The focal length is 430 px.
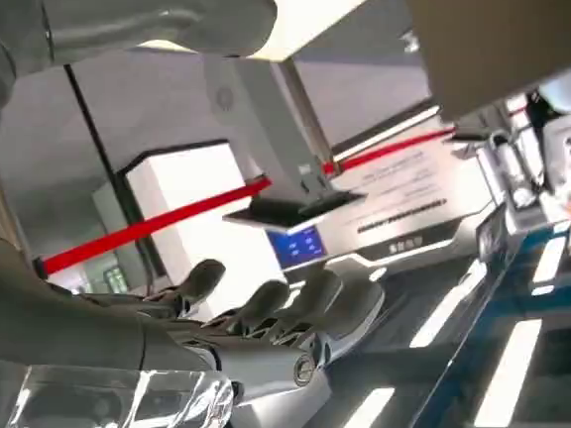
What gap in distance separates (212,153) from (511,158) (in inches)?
98.04

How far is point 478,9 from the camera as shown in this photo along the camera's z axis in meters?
0.294

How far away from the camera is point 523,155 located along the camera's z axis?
2039mm

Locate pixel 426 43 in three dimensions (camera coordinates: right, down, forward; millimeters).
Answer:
(103, -125, 316)

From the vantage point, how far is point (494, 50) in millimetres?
284

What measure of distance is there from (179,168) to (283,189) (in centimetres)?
230.6

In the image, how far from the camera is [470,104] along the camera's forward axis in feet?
0.952

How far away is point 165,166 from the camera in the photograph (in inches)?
138.81

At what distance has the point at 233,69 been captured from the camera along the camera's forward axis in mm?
1507

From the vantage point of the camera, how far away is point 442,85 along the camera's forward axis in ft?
0.999

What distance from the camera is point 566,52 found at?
25.5 centimetres

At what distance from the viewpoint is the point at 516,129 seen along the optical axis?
2.090 metres

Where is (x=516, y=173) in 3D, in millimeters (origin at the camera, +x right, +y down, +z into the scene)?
(1094, -189, 2045)

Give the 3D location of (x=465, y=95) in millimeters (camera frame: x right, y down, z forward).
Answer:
(121, -80, 293)
